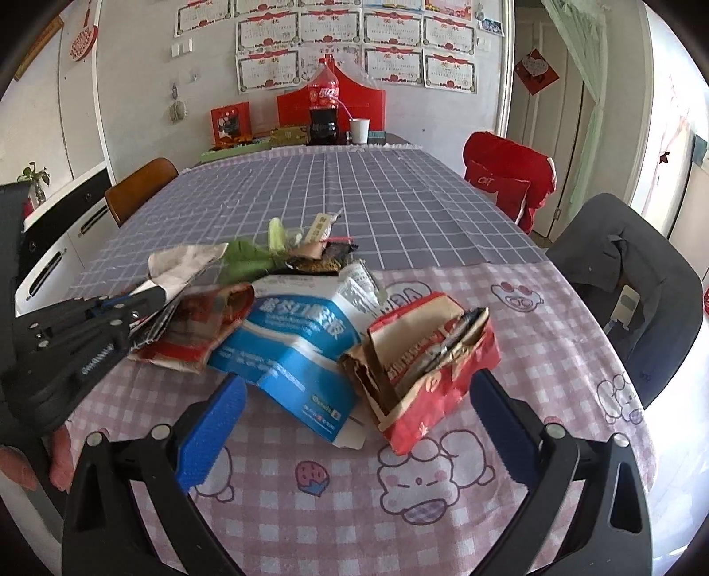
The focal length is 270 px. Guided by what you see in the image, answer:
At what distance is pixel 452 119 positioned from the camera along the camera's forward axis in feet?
3.56

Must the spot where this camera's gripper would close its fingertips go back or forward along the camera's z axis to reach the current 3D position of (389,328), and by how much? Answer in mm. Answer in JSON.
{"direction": "forward", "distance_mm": 53}

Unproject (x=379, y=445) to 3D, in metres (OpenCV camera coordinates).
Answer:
(0.015, 0.101, 0.167)

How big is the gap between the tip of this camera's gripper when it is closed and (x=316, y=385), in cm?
5.1

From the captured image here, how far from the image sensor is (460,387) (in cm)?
18.5

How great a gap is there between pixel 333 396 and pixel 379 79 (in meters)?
1.29

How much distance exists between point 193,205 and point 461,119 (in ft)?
4.15

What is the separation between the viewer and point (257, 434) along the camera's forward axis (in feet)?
0.56

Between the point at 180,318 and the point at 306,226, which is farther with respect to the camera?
the point at 306,226

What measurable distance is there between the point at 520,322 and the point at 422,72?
1.26 metres

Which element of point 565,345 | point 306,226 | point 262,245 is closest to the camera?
point 565,345

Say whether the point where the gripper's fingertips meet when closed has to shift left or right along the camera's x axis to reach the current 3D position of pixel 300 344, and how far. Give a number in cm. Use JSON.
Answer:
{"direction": "left", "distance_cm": 3.8}

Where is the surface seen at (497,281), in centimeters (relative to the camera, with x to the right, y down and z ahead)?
(16.6, -1.8, 29.3)

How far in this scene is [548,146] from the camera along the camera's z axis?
1501mm

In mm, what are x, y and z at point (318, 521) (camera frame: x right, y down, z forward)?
(-24, 140, 127)

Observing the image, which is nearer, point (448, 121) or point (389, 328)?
point (389, 328)

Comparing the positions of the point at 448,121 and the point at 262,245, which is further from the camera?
the point at 448,121

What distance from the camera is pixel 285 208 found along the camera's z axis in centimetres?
44.1

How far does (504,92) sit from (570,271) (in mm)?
1050

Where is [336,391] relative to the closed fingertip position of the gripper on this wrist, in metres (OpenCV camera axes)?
(-0.014, 0.027, 0.045)

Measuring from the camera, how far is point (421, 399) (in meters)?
0.15

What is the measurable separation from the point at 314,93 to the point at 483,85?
2.934 feet

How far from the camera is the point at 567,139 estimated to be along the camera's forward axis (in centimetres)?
131.8

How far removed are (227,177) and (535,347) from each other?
2.494 ft

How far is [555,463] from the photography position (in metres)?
0.05

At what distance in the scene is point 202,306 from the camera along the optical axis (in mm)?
194

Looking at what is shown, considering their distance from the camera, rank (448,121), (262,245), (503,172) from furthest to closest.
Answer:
(448,121) > (503,172) > (262,245)
